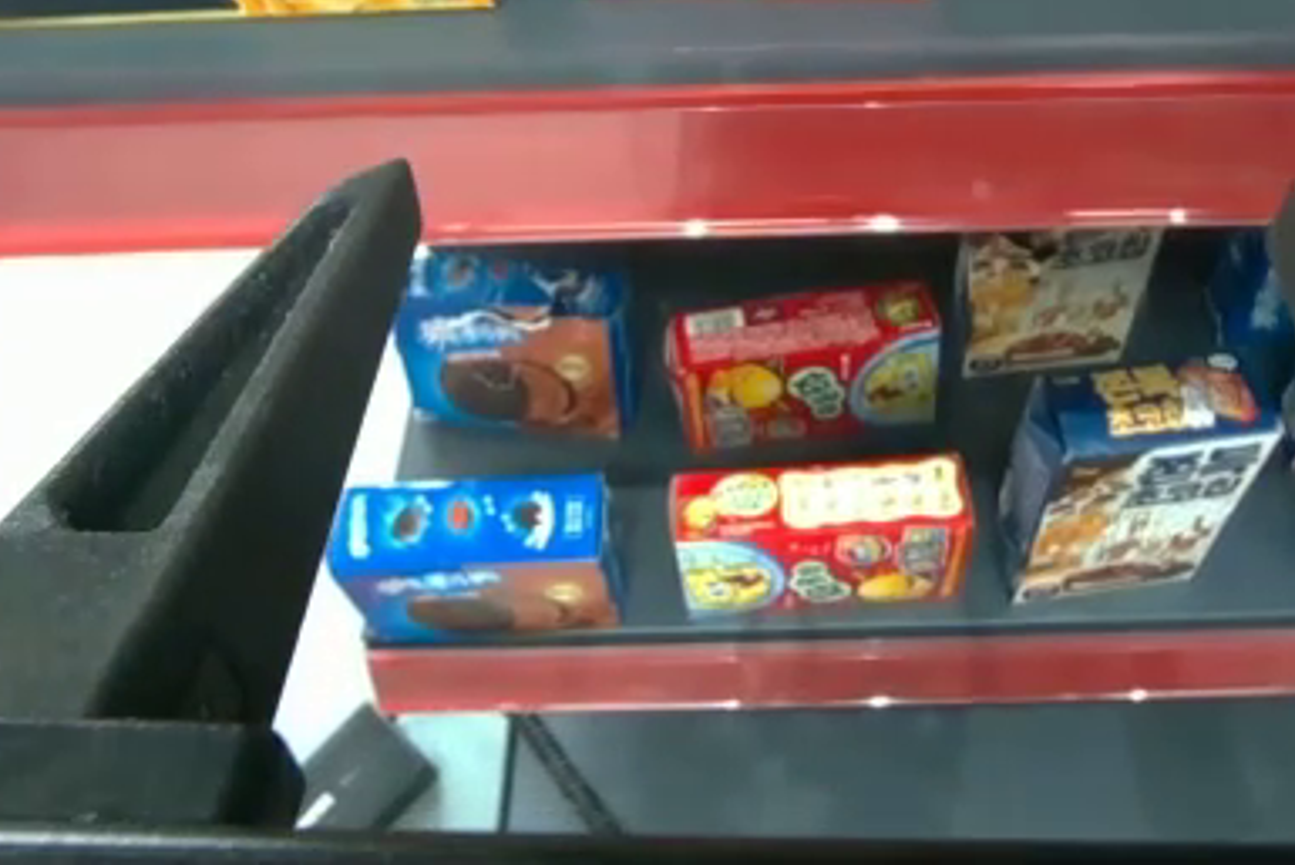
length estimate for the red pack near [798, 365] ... 14 centimeters
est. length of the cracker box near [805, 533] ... 13 centimeters
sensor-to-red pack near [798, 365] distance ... 56 centimeters
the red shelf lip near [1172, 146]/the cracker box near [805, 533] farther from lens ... the cracker box
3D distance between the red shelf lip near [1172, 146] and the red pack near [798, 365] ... 32 centimeters
